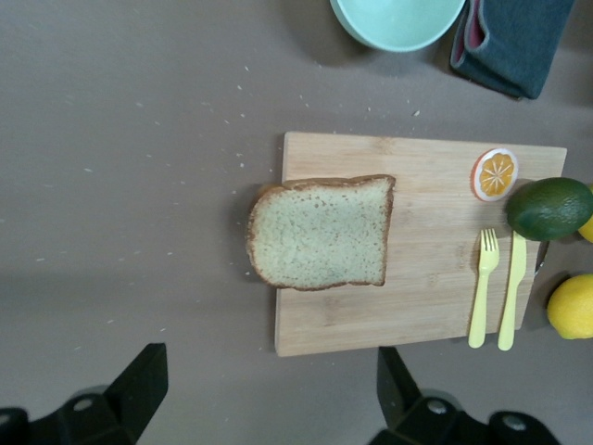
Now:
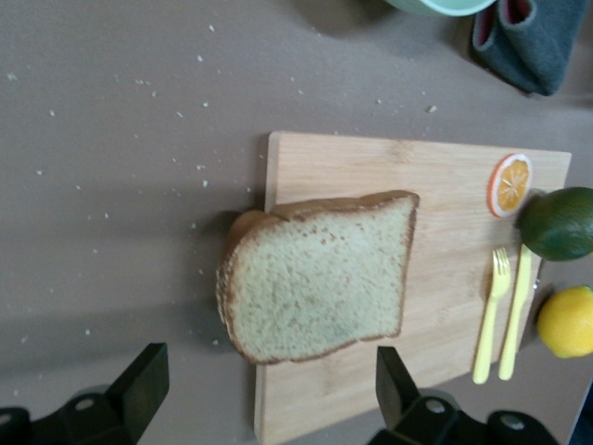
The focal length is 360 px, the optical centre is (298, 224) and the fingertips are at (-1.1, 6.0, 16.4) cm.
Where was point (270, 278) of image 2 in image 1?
[278, 227]
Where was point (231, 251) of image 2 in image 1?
[252, 207]
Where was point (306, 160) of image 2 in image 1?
[307, 151]
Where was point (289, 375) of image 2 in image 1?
[298, 304]
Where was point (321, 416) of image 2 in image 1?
[323, 342]
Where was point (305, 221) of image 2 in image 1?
[302, 190]
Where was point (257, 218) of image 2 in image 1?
[269, 186]
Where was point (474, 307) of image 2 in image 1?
[466, 277]
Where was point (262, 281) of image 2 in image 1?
[273, 228]
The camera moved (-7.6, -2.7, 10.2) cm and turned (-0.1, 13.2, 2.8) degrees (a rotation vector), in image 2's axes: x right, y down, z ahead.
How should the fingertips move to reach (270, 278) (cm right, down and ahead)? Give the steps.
In image 1: (278, 227)
Lens distortion: small
With the camera's turn undone = (278, 227) rotated by (0.1, -13.2, -2.8) degrees = (192, 230)
Disparity in x = 192 - 270 = -78 px
Pixels from centre = 192 - 298 = -106 px
Depth = (focal length * move right - pixels from centre * move ahead) / disparity = (360 * (-7.6) - (-106) * 10.2) / (-78) = (-2736 - (-1081.2)) / (-78) = -1654.8 / (-78) = 21.2 cm
Right of the camera = (x - centre x) * depth / focal length = (270 - 298) * 21.2 / 360 = -1.6 cm
Down from the camera = (y - centre y) * depth / focal length = (278 - 224) * 21.2 / 360 = 3.2 cm
From the fingertips = (right, down, depth) - fingertips = (-1.6, 3.2, 21.2) - (-1.1, 6.0, 16.4) = (-0.5, -2.8, 4.8) cm
Would the fingertips close on that exact spot? no
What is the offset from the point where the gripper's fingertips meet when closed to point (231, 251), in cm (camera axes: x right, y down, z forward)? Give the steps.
In image 1: (252, 207)
Lens distortion: small
With the camera's turn undone = (252, 207) rotated by (0.1, -13.2, -2.8) degrees = (163, 210)
Disparity in x = 163 - 231 = -68 px
Pixels from centre = 163 - 298 = -135 px
Depth = (focal length * move right - pixels from centre * move ahead) / disparity = (360 * (-7.6) - (-135) * 10.2) / (-68) = (-2736 - (-1377)) / (-68) = -1359 / (-68) = 20.0 cm
Right of the camera = (x - centre x) * depth / focal length = (231 - 298) * 20.0 / 360 = -3.7 cm
Down from the camera = (y - centre y) * depth / focal length = (251 - 224) * 20.0 / 360 = 1.5 cm
From the fingertips = (right, down, depth) - fingertips = (-3.7, 1.5, 20.0) - (-1.1, 6.0, 16.4) = (-2.6, -4.5, 3.6) cm
Would the fingertips close on that exact spot? no
